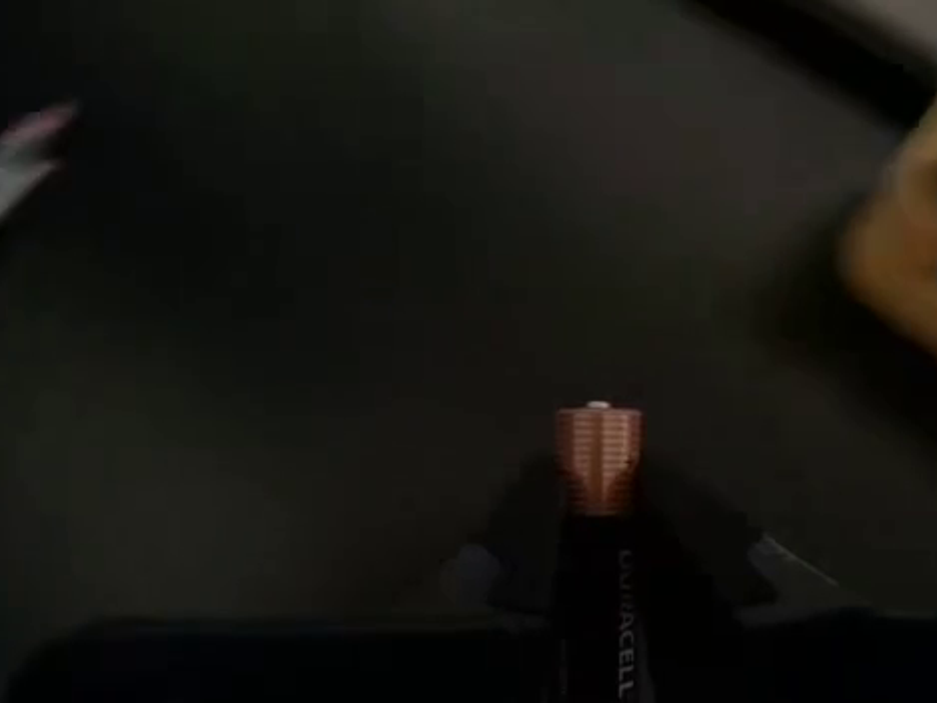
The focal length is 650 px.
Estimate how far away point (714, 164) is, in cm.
28.3
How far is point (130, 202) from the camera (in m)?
0.24
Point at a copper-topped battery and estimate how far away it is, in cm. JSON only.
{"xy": [596, 428], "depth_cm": 10.0}
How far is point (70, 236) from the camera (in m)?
0.24
